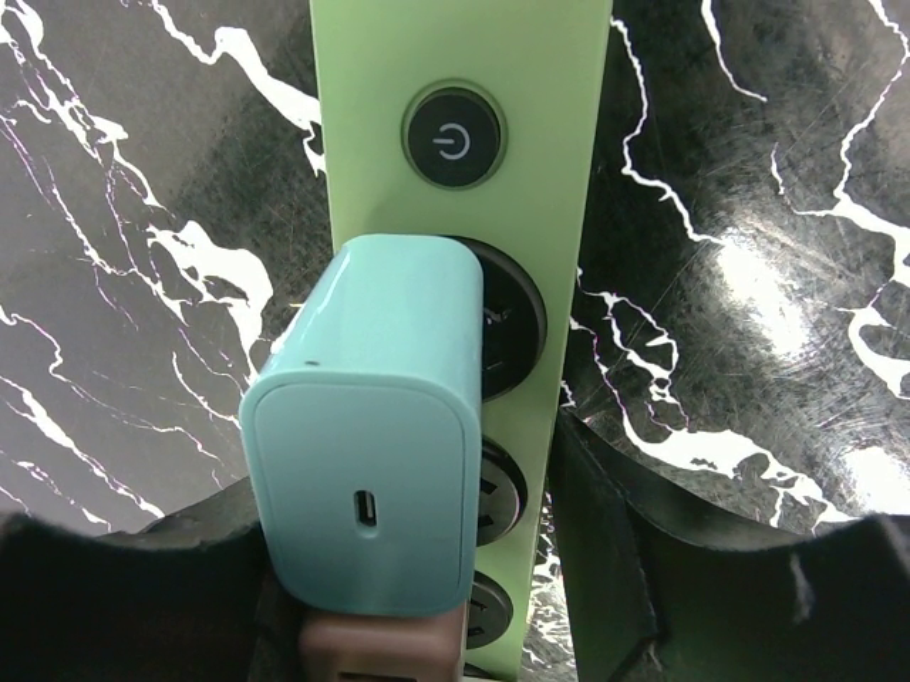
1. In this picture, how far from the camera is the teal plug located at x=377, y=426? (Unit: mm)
67 mm
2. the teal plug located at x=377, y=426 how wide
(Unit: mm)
29 mm
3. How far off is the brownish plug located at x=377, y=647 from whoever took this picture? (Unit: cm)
8.4 cm
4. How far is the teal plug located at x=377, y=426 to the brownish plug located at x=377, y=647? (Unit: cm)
4.0 cm
